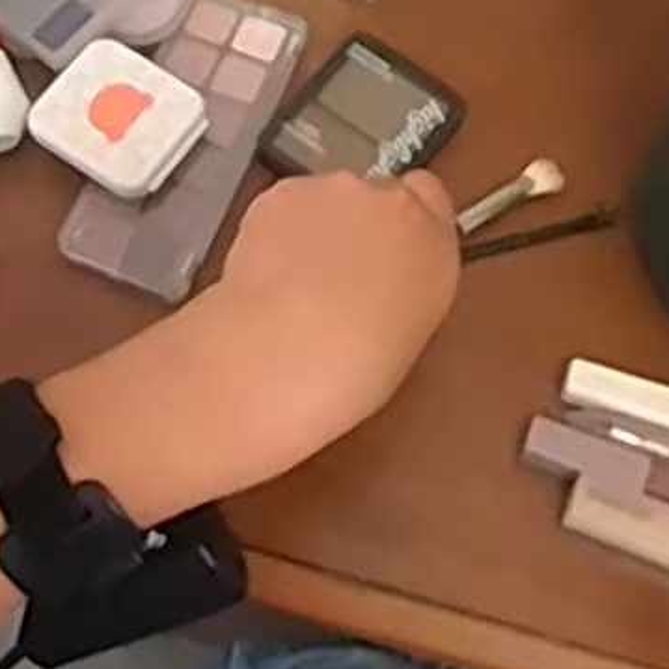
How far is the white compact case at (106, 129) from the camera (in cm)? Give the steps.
Edge pixels: (56, 76), (183, 160)
Actual size: about 5.8 cm
Size in the image = sqrt((183 - 56)^2 + (160 - 76)^2) = 152 px
Focal length: about 1270 px
Depth = focal length * actual size / size in the image = 1270 * 5.8 / 152 = 48.5 cm
